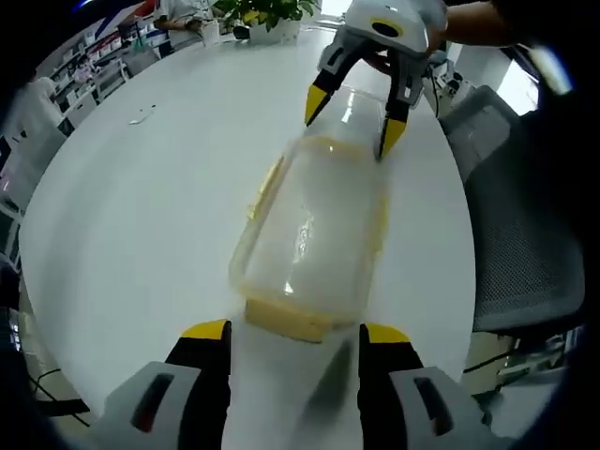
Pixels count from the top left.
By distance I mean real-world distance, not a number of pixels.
Operator: I'd like to know the distance between the spot at pixel (x=242, y=323) and the spot at pixel (x=172, y=87). Reply in plain English.
Robot: It comes to 52.9 cm.
Operator: distance the spot at pixel (x=397, y=245) and the spot at pixel (x=284, y=340)
Reply in plain English.
Robot: Looks like 13.1 cm.
Operator: farther from camera: the spot at pixel (x=309, y=284) or the spot at pixel (x=172, y=87)? Reply in plain English.
Robot: the spot at pixel (x=172, y=87)
Operator: How far away does the spot at pixel (x=153, y=149) sit from the point where this was shot? Reply in plain English.
Robot: That's 21.4 cm.
Operator: Which is farther from the spot the photo was taken from, the spot at pixel (x=284, y=340) or the spot at pixel (x=261, y=125)? Reply in plain English.
Robot: The spot at pixel (x=261, y=125) is further.
Operator: Work out how far the spot at pixel (x=397, y=245) is from the camera's viewpoint. Reply in plain English.
Robot: About 17.2 cm.
Operator: Tell me the distance from the viewpoint to the spot at pixel (x=242, y=323). Reply in plain English.
Robot: Approximately 13.7 cm.
